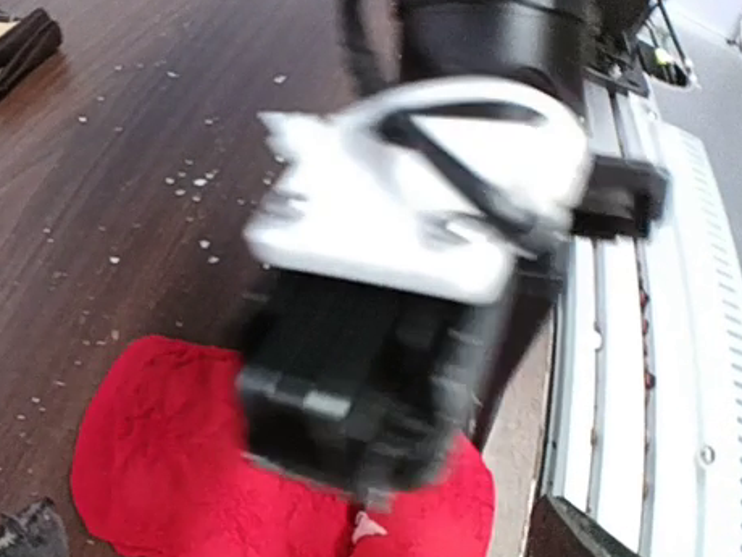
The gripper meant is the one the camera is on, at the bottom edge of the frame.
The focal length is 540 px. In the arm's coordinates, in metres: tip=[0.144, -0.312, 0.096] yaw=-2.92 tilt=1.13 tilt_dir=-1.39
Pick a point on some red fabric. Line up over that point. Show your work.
Red fabric: pixel (166, 488)
Spot straight below the gripper: (299, 535)
Gap right in the image ≈ -0.040 m
Gap up in the image ≈ 0.028 m
Image right, in the arm's axes = (cos(yaw), sin(yaw)) = (cos(-2.92), sin(-2.92)) = (-0.976, -0.220)
Image up, in the arm's axes = (-sin(yaw), cos(yaw)) = (0.220, -0.976)
Move = gap right × image right + gap up × image up = -0.040 × (-0.976, -0.220) + 0.028 × (0.220, -0.976) = (0.045, -0.019) m
Target = tip + move = (0.144, -0.312) + (0.045, -0.019) = (0.189, -0.331) m
Distance to move = √(0.045² + (-0.019)²) = 0.049 m
Lined up before the move (within 0.02 m)? 0.049 ≥ 0.02, so no
